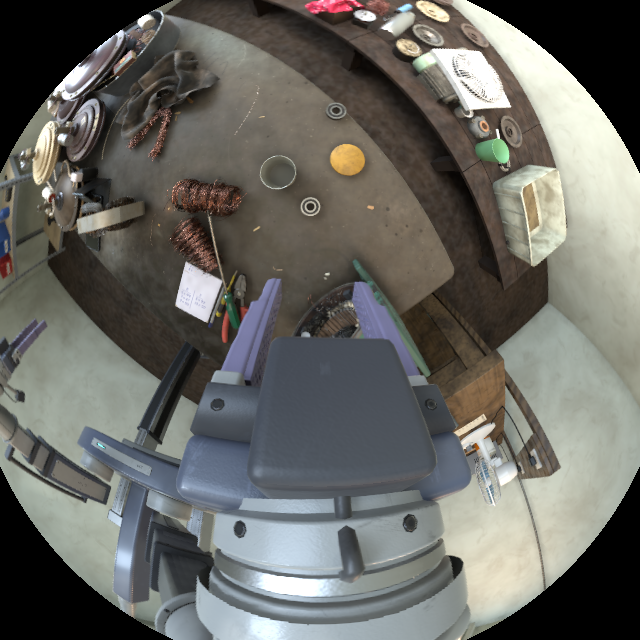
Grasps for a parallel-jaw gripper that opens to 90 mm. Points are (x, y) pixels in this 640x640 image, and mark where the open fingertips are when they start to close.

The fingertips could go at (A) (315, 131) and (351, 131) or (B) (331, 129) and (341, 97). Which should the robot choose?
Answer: B

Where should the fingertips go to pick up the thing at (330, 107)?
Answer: [[318, 109], [350, 116]]

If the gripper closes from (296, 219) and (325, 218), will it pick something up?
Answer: No

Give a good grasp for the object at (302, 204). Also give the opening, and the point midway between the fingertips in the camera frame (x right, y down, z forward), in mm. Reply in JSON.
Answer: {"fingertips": [[294, 202], [324, 210]], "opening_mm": 57, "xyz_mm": [-18, -206, 347]}

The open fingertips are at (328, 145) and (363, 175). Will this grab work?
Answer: Yes

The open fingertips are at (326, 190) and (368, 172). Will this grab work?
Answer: No

